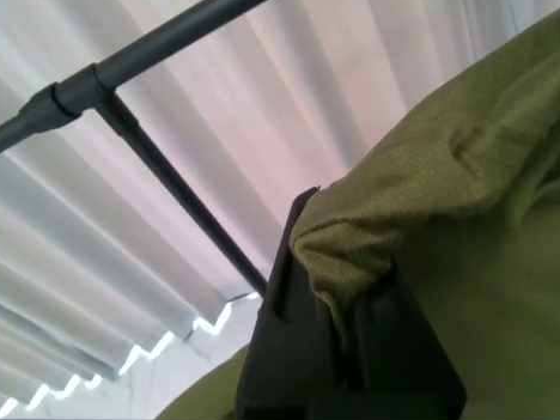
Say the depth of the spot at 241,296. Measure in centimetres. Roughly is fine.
169 centimetres

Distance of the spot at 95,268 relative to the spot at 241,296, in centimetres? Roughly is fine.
59 centimetres

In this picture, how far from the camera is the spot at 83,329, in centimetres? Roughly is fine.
161 centimetres

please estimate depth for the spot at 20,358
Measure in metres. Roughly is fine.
1.68 metres

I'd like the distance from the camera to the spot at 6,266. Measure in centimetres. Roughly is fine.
138 centimetres

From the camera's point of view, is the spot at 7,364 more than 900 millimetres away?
yes

